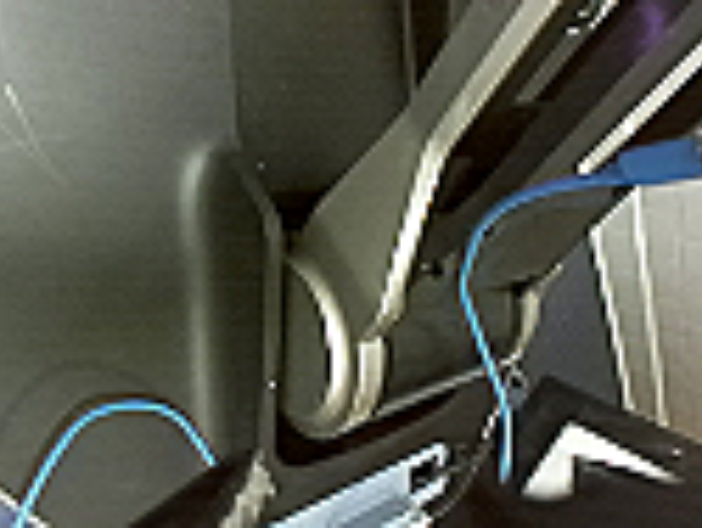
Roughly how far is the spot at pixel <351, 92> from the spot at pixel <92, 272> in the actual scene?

239 mm

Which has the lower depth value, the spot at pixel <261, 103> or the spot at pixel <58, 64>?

the spot at pixel <58, 64>

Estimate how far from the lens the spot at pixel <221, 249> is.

292 mm

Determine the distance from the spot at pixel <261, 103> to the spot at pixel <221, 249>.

116 mm

